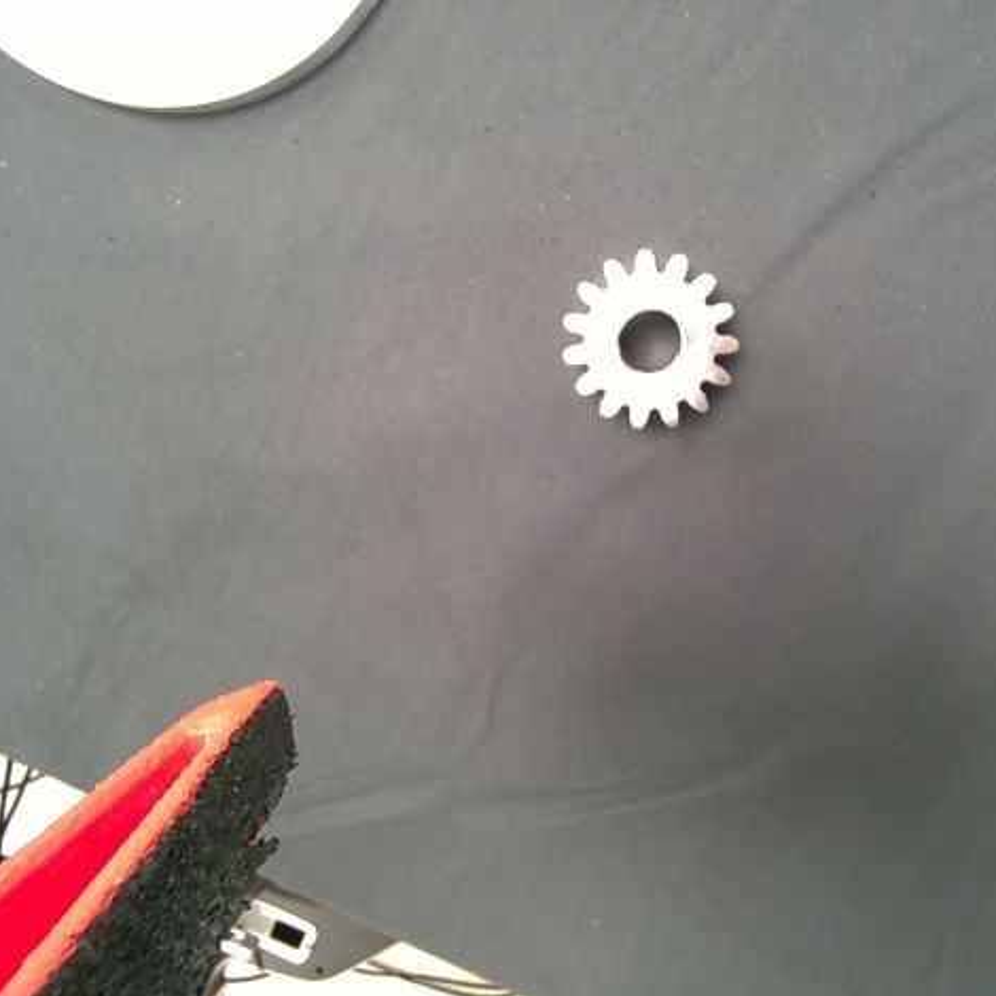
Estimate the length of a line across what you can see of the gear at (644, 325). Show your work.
True size ≈ 3.7 cm
Edges: (618, 261), (679, 410)
Size in pixels = √((679 − 618)² + (410 − 261)²) = 161 px
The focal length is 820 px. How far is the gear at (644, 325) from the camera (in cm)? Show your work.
Depth = focal length × true size / size in pixels = 820 × 3.7 / 161 = 18.8 cm
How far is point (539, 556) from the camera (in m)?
0.23
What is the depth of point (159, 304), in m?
0.22
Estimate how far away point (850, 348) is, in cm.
21.3
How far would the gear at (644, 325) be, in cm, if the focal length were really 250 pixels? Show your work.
Depth = focal length × true size / size in pixels = 250 × 3.7 / 161 = 5.7 cm
